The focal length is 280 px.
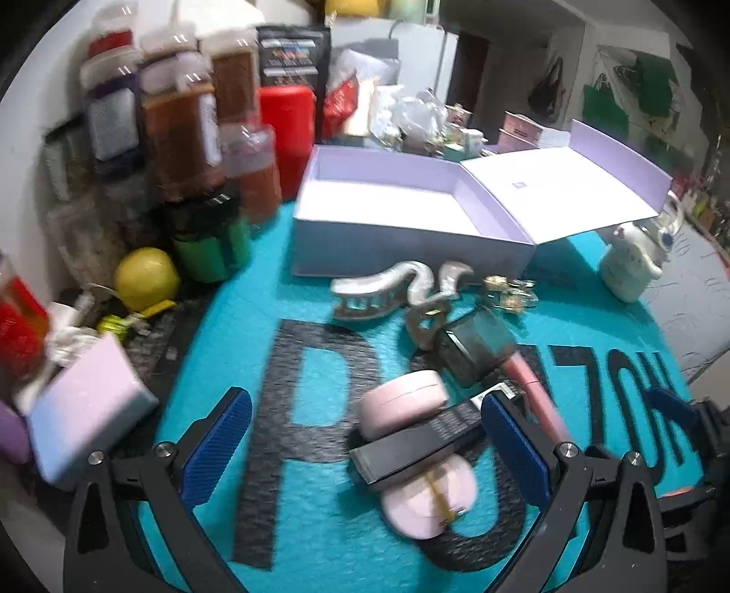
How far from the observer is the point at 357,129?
404mm

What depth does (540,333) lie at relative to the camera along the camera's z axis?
230 mm

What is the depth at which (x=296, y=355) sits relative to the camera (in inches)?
7.47

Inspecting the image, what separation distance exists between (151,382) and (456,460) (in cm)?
21.3

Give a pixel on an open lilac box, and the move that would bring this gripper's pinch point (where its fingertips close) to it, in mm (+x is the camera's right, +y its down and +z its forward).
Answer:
[388,200], offset (35, -182, 231)

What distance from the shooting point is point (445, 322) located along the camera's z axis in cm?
20.1

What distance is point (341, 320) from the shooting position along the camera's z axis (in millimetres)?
217

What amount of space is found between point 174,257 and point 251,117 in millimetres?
155

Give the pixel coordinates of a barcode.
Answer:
(496, 391)

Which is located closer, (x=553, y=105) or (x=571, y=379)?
(x=571, y=379)

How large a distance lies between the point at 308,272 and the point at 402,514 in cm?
20.1

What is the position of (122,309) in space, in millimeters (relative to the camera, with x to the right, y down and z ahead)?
(-228, 1, 194)

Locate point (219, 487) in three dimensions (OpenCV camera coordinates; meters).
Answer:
(-0.081, 0.101, 0.119)

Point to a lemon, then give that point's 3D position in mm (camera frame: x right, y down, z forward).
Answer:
[145,278], at (-172, -24, 172)

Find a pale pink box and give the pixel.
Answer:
[86,406]

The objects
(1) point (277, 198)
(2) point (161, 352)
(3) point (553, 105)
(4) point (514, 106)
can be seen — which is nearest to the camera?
(2) point (161, 352)

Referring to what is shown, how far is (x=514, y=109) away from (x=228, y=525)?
3.314m

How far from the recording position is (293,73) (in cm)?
30.5

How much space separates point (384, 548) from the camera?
0.108 metres

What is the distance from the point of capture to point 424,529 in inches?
4.28

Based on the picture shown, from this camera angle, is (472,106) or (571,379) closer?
(571,379)
